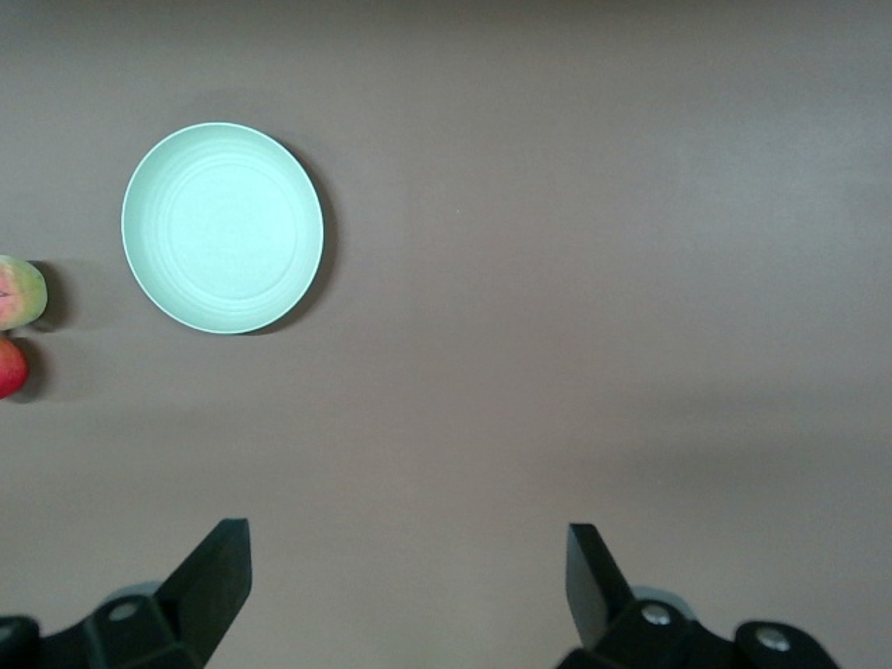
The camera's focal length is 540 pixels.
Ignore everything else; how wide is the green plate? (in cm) About 22.6 cm, judging by the image.
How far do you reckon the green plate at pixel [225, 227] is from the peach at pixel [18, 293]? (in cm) It's about 22.9 cm.
